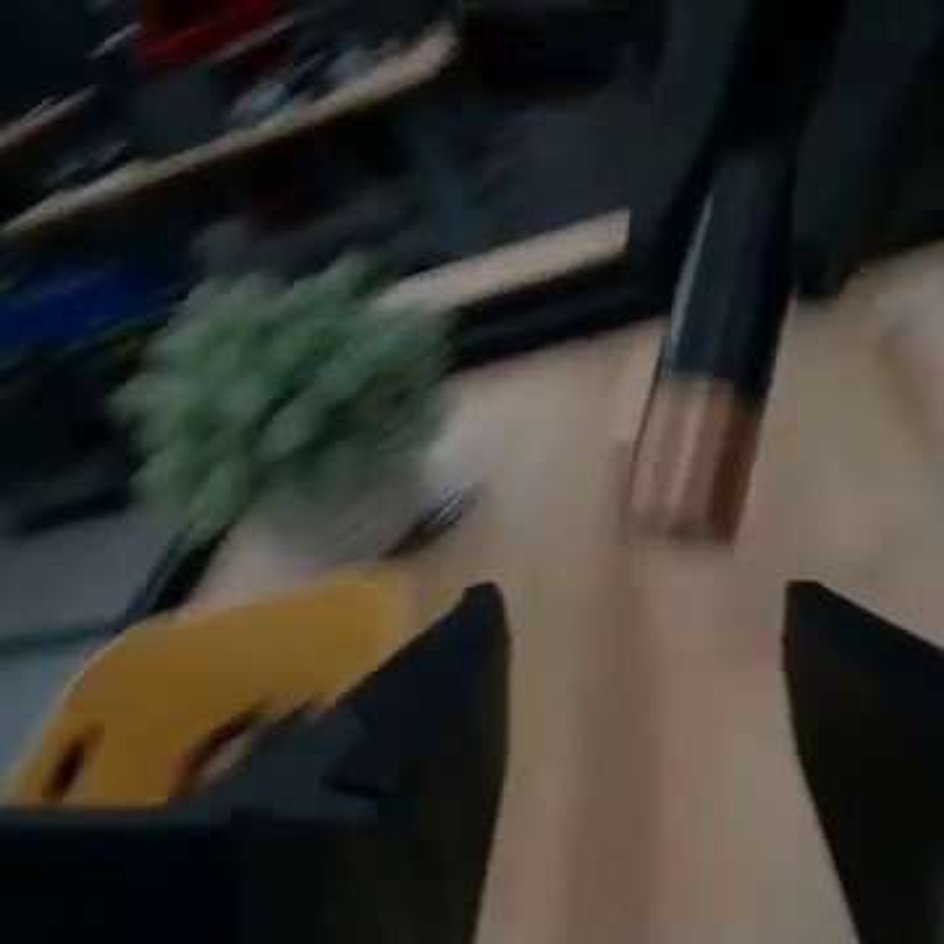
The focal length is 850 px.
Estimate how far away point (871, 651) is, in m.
0.083
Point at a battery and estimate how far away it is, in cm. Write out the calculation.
Position in the image: (717, 355)
Opposite edges: (670, 324), (774, 348)
Size in the image = sqrt((774 - 670)^2 + (348 - 324)^2) = 107 px
Real size ≈ 1.3 cm
Distance from the camera = focal length * real size / size in the image = 850 * 1.3 / 107 = 10.3 cm
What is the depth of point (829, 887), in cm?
23.4
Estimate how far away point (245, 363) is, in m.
0.372
